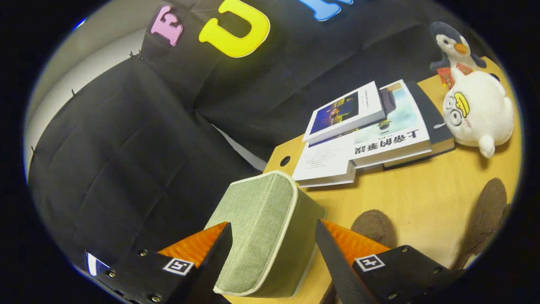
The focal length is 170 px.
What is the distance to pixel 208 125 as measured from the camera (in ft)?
3.50

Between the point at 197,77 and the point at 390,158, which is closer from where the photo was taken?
the point at 390,158

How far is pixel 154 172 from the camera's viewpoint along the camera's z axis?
802 mm

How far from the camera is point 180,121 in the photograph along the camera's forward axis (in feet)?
3.18

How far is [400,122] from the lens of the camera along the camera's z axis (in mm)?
257

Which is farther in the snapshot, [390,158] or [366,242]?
[390,158]

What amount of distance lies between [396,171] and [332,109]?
0.27 meters

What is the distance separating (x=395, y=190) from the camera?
248 mm

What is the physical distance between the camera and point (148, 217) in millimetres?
698

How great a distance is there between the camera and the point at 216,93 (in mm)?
848

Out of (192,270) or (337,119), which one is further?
(337,119)

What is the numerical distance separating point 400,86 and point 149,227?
49.36 inches

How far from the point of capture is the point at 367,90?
373 mm

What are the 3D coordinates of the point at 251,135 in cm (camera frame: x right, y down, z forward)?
(-10.9, -11.3, 100.3)

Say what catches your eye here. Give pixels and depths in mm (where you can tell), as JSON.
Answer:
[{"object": "green fabric storage box", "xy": [260, 222], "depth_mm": 248}, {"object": "white plush toy", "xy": [480, 110]}, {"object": "penguin plush", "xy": [451, 47]}, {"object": "wooden table", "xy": [420, 196]}, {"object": "brown fuzzy shoe", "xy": [372, 227], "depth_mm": 177}]

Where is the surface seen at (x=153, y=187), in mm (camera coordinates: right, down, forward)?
(-651, 224, 775)

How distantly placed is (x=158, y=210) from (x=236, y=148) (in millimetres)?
705

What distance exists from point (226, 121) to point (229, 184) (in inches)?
17.52
